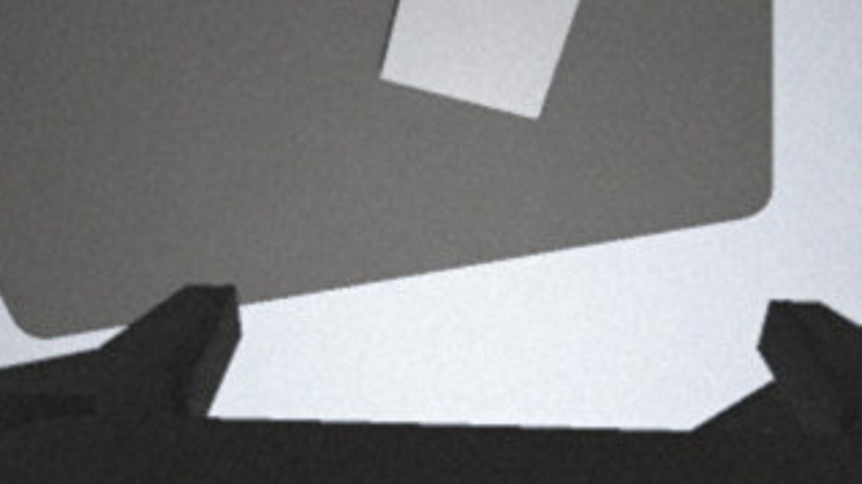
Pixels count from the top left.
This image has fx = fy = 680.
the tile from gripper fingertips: 25 cm
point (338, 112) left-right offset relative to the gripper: Left 7 cm
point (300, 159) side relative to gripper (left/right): Left
